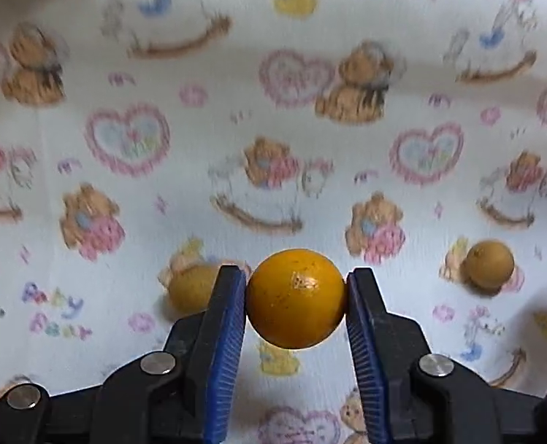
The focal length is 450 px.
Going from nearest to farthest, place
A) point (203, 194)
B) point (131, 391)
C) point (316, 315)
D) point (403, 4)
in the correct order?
1. point (131, 391)
2. point (316, 315)
3. point (403, 4)
4. point (203, 194)

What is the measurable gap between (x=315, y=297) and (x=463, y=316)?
11.5cm

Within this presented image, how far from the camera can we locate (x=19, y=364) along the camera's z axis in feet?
0.511

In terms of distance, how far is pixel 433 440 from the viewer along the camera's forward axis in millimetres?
66

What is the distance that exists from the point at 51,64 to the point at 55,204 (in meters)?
0.064

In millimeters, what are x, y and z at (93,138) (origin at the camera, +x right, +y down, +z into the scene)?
(-77, -34, 178)

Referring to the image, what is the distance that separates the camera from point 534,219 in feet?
0.732

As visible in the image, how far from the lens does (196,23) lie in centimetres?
14.6

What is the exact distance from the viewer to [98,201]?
19.1cm

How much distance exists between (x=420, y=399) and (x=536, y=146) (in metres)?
0.178

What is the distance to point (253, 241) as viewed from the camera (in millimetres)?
204

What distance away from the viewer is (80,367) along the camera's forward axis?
0.161 meters

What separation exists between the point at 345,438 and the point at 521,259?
140mm

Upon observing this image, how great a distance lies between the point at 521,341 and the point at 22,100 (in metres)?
0.245

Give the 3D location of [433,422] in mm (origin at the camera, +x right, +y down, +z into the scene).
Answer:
(27, 36, 69)

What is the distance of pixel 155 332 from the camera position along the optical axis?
17.8cm

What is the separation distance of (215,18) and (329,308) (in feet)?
0.344

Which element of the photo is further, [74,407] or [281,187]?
[281,187]

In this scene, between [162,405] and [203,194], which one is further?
[203,194]

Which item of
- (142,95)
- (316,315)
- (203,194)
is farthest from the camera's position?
(203,194)

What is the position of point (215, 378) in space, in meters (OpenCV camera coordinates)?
(-0.011, 0.029, 0.078)

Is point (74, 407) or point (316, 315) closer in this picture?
point (74, 407)

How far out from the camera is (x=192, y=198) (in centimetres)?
19.7
